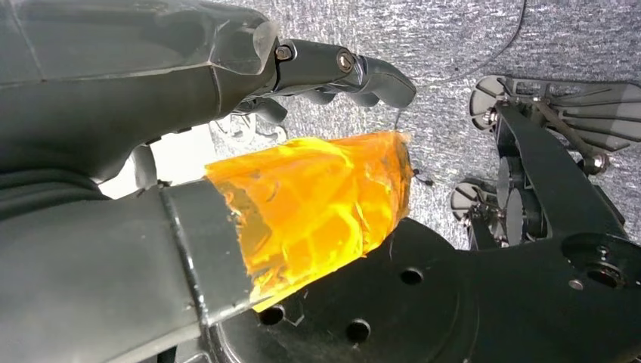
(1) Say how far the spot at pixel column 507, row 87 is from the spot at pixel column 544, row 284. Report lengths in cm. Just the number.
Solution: 49.8
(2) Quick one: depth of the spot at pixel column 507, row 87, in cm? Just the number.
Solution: 58.3
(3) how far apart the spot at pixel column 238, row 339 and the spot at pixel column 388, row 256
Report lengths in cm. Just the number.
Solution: 7.3
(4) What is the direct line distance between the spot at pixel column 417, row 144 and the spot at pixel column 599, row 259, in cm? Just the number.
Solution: 62.3
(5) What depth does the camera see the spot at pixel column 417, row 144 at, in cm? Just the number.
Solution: 81.7
